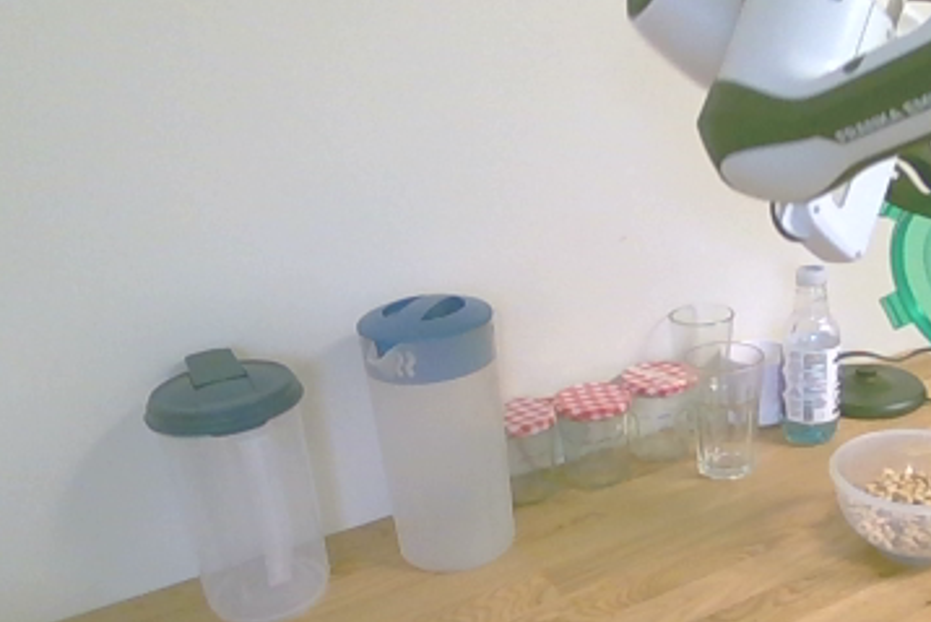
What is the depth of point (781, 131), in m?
0.578
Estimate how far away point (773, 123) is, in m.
0.579
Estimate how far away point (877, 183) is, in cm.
78.9
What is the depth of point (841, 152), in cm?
57.5
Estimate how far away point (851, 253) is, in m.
0.785
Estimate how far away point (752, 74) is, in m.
0.598
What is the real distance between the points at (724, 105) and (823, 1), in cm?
8.0
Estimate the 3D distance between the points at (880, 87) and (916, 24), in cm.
31.1
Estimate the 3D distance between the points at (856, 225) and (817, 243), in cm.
3.7
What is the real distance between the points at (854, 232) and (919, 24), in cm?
16.8
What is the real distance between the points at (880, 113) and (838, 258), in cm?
25.7
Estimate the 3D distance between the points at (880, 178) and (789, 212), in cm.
8.6
